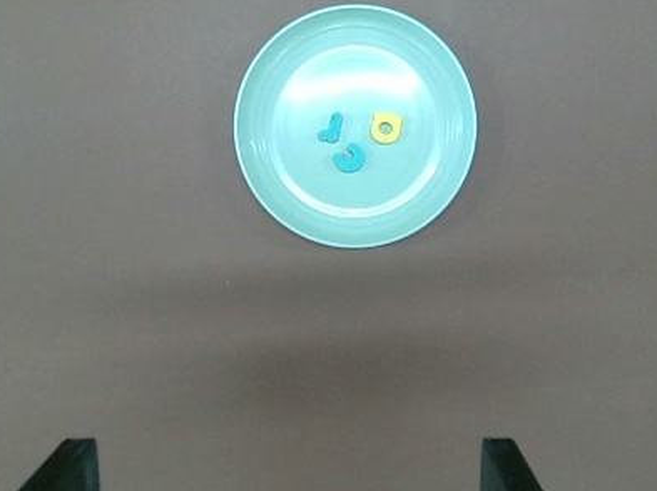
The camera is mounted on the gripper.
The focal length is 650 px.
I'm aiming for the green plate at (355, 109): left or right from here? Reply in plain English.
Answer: Right!
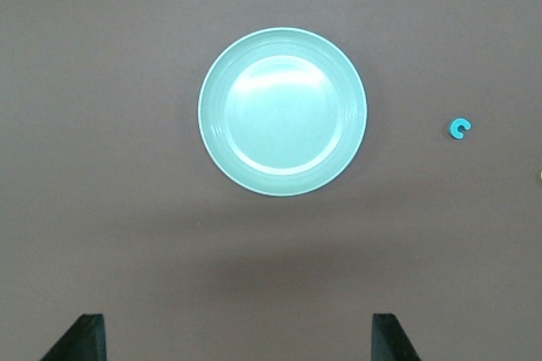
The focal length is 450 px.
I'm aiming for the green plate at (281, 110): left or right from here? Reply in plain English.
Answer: Right!
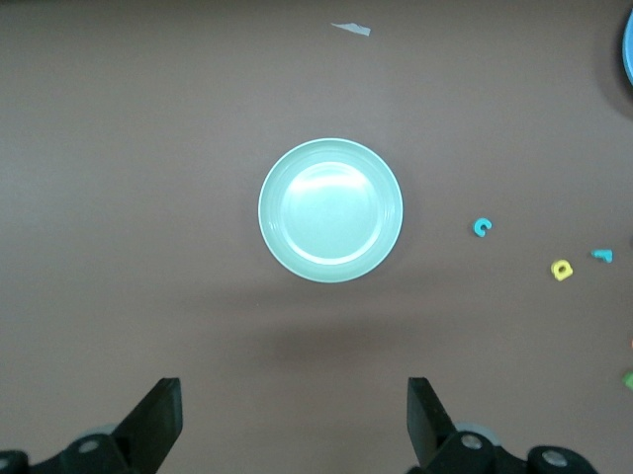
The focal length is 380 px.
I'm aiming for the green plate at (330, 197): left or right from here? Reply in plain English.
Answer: Right!
